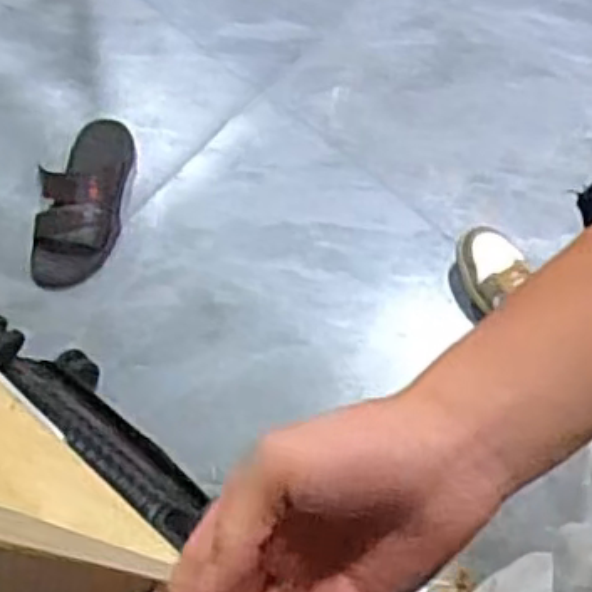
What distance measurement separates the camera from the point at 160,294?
137.2 cm

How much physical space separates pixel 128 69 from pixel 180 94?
9.3cm

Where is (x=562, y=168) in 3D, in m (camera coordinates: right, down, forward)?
(0.391, -0.187, 1.354)

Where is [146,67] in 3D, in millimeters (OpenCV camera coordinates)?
(-228, -352, 1463)

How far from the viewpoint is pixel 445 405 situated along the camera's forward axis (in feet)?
1.13

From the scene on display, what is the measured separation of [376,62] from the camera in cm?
143.6

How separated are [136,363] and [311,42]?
1.818 ft

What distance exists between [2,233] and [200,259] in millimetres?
286

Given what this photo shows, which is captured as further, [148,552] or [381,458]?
[148,552]

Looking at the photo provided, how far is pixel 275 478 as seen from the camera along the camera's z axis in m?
0.34

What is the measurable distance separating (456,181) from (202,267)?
39.0 cm

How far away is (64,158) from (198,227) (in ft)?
0.75

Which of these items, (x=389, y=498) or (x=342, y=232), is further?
(x=342, y=232)

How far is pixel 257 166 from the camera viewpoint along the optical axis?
140.9 cm

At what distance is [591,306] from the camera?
0.34m

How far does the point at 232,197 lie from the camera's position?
1.40m

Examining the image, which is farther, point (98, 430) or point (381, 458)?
point (98, 430)

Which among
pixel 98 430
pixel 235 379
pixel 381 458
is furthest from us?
pixel 235 379

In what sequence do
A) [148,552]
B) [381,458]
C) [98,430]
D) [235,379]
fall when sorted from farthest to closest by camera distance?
1. [235,379]
2. [98,430]
3. [148,552]
4. [381,458]

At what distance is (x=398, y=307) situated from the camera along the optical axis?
134.0 cm

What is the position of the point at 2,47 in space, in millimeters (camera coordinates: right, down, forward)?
(-455, -388, 1496)

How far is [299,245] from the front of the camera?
1.37 metres

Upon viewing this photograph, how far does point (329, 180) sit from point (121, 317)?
1.176ft
